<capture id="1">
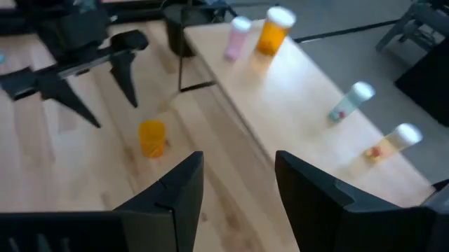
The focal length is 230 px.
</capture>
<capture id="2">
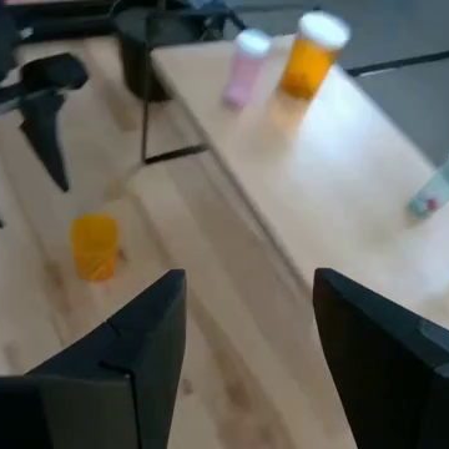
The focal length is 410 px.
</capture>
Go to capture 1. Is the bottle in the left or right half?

left

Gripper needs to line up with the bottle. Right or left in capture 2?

left

